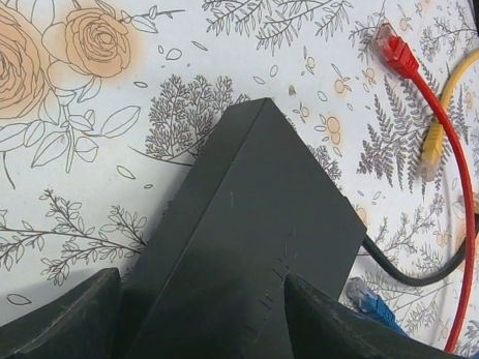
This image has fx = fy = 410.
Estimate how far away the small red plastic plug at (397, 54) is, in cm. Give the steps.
True span ≈ 3.9 cm
Endpoints: (379, 27), (412, 76)
Span in pixels = √((412 - 379)² + (76 - 27)²) = 59 px
Depth = focal length · true span / span in pixels = 410 · 3.9 / 59 = 27.1 cm
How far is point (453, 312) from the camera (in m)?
0.333
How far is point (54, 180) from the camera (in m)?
0.148
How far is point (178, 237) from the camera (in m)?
0.147
